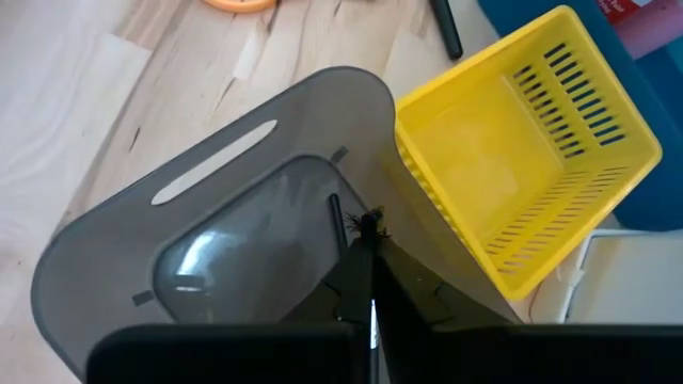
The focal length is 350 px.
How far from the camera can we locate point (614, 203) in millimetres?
194

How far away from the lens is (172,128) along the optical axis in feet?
0.626

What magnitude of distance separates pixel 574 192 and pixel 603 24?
0.103 meters

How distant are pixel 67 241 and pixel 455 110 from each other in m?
0.225

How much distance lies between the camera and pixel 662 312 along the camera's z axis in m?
0.170

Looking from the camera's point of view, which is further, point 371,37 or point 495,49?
point 371,37

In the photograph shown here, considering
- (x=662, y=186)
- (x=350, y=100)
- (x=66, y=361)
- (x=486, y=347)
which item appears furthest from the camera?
(x=662, y=186)

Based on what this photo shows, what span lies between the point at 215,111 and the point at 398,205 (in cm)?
11.9

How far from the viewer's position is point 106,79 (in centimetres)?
18.6

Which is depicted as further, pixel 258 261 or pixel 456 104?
pixel 456 104

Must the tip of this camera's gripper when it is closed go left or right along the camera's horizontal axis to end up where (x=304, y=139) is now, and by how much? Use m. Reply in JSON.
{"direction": "left", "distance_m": 0.031}

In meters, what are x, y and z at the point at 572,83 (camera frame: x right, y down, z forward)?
(0.152, -0.074, 0.227)

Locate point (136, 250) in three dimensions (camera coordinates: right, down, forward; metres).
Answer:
(-0.089, 0.023, 0.147)

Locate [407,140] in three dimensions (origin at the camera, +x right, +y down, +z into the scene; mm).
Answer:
(30, -26, 161)

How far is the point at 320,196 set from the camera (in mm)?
206

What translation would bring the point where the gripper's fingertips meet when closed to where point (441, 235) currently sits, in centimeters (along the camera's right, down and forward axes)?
(4.2, 0.2, 7.4)

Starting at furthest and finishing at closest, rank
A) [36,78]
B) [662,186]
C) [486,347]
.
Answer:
1. [662,186]
2. [36,78]
3. [486,347]

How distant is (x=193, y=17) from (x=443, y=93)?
0.506ft

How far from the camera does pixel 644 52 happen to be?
0.853ft

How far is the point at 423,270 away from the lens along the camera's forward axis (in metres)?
0.082

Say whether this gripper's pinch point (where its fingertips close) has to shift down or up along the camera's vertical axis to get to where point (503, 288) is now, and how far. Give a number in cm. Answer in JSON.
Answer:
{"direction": "down", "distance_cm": 2.5}

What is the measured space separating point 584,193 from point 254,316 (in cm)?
21.3

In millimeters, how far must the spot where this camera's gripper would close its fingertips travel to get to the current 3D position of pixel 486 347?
70

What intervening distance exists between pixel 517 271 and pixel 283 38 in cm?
19.4

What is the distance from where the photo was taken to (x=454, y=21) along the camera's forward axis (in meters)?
0.249

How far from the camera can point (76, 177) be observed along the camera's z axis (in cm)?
17.4
